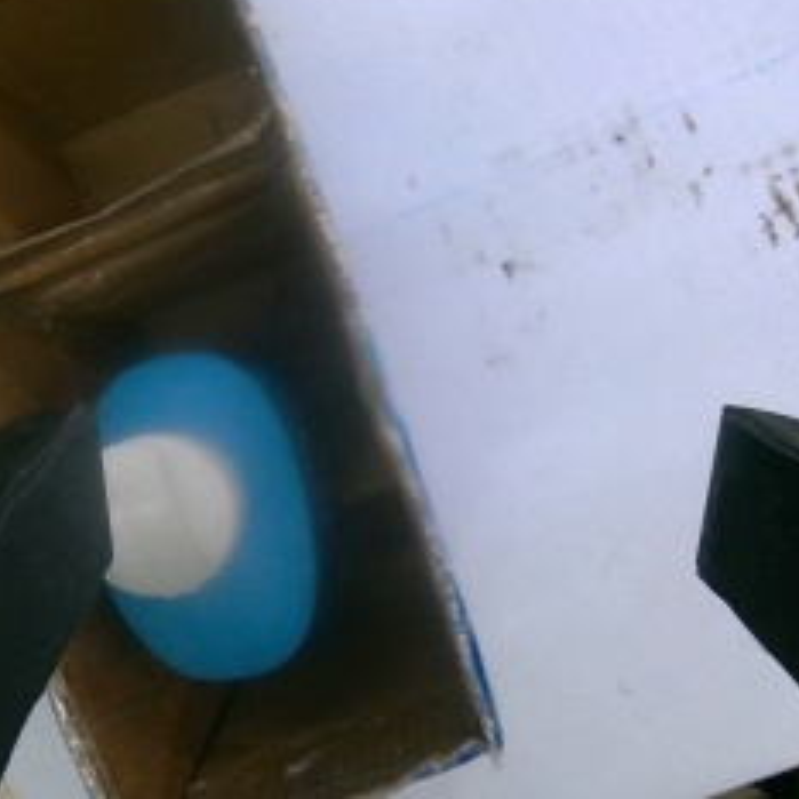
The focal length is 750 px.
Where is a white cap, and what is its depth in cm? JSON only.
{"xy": [176, 495], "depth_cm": 14.6}
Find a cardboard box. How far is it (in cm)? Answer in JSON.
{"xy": [60, 121], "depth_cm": 32.0}
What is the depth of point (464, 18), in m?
0.334
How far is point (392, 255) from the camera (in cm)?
33.7
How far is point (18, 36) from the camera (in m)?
0.252
